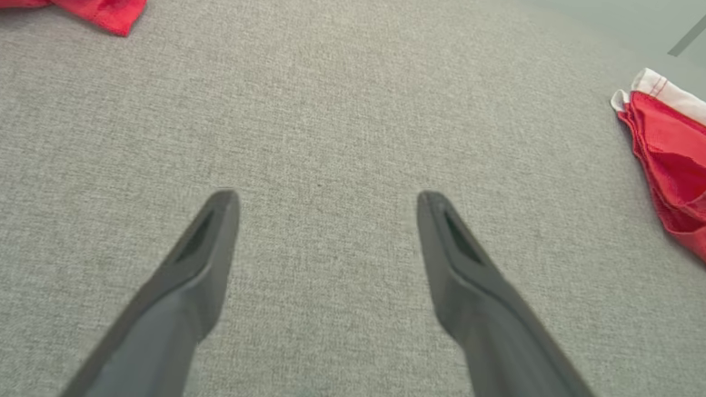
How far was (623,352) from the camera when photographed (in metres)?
0.226

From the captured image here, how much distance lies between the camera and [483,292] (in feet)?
0.255

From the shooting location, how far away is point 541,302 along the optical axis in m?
0.220

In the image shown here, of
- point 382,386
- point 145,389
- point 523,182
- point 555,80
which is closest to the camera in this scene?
point 145,389

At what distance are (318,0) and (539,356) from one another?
27.9 cm

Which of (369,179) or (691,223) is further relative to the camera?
(691,223)

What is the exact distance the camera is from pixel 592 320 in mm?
227

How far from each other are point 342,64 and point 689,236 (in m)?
0.224

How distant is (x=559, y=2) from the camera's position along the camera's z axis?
757 millimetres

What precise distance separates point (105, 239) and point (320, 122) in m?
0.114

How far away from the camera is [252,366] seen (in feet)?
0.537

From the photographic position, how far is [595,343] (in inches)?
8.74

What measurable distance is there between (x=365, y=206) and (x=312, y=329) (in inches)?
2.44

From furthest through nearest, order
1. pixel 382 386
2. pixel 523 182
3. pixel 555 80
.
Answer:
pixel 555 80 → pixel 523 182 → pixel 382 386

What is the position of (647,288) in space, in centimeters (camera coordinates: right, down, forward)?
(15.7, 4.8, 24.9)

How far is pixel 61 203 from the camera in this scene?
0.162 meters

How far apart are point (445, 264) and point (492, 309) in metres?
0.012

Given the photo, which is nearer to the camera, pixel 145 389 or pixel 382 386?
pixel 145 389

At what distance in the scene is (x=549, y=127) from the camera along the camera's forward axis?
294 mm

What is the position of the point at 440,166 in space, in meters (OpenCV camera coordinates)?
(0.046, -0.017, 0.238)

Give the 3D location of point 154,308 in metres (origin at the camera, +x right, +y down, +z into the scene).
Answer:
(-0.031, 0.017, 0.068)

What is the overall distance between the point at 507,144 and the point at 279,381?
185mm
